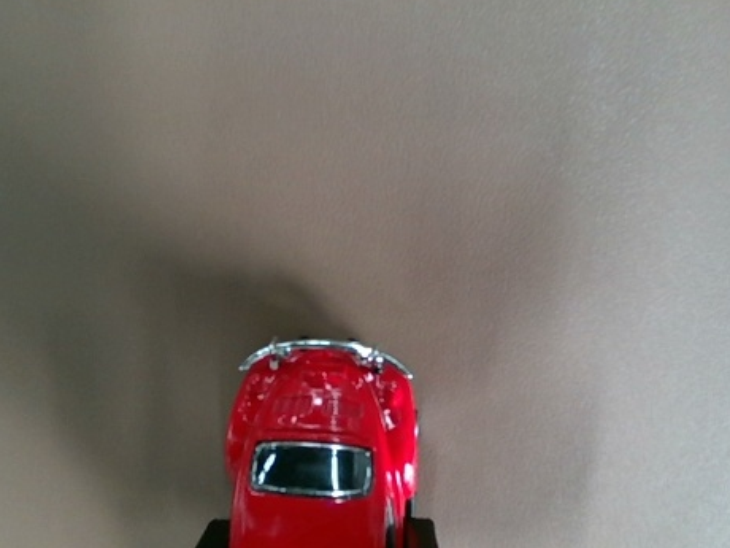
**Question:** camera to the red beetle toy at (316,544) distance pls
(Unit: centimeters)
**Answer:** I'd say 12.3 cm.

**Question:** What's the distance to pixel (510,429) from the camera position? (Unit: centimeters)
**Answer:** Pixel (510,429) sits about 14.9 cm away.

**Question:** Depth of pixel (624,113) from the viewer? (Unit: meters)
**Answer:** 0.134 m, roughly.

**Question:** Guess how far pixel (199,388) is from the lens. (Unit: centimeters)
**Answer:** Close to 16.0 cm.

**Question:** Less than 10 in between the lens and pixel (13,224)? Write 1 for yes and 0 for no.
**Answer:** 1

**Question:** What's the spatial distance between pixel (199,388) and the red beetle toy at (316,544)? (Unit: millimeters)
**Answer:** About 56 mm apart.

